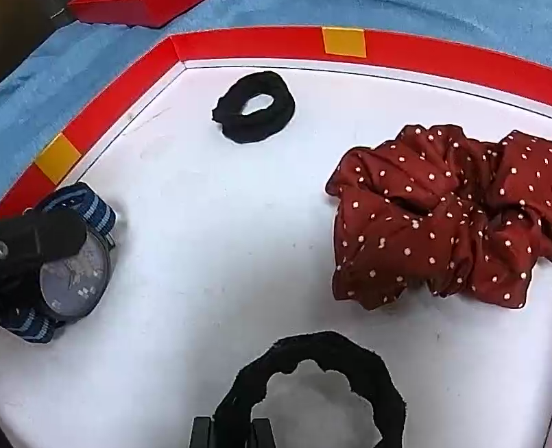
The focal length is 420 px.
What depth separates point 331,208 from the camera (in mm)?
168

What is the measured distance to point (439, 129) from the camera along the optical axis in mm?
147

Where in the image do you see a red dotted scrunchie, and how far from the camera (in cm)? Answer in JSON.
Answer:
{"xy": [456, 215], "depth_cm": 11.9}

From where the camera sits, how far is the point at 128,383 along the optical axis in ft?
0.455

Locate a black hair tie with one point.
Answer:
(322, 417)

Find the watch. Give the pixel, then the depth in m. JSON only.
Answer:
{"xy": [77, 280], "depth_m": 0.154}

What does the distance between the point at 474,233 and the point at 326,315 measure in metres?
0.056

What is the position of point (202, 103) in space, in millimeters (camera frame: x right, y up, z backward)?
(-41, 73, -242)

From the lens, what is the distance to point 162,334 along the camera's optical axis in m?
0.149

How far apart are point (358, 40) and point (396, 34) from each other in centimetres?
2.3

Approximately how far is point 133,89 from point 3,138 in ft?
0.510

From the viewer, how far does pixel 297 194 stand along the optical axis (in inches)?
6.95

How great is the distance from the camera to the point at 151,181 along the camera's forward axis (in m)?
0.207

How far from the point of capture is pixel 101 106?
24.0 cm

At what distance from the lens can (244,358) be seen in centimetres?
13.5

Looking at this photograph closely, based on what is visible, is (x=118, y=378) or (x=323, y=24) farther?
(x=323, y=24)

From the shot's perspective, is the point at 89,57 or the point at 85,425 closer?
the point at 85,425

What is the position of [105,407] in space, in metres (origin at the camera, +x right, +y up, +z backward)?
(-0.063, -0.066, -0.134)

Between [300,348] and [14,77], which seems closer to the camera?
[300,348]
